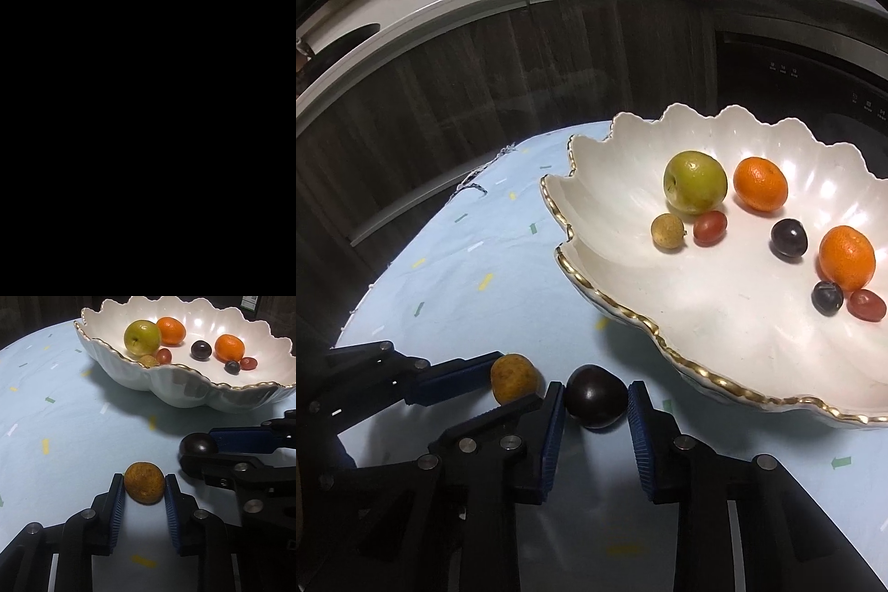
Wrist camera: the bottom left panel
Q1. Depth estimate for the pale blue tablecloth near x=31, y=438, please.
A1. 146 mm

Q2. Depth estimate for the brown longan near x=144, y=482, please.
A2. 107 mm

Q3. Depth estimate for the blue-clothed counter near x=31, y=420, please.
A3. 159 mm

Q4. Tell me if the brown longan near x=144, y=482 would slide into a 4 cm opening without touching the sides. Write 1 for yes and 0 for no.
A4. 1

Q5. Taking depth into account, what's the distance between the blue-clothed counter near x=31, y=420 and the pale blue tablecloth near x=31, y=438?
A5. 24 mm

